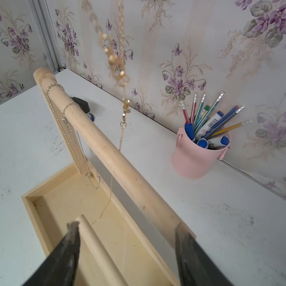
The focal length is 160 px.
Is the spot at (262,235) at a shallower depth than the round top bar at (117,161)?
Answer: no
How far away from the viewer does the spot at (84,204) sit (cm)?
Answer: 34.2cm
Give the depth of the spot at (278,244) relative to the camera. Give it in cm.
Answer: 35.4cm
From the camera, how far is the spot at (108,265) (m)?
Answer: 0.174m
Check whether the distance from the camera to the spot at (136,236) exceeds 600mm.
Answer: no
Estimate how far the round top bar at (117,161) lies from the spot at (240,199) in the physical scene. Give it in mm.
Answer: 377mm
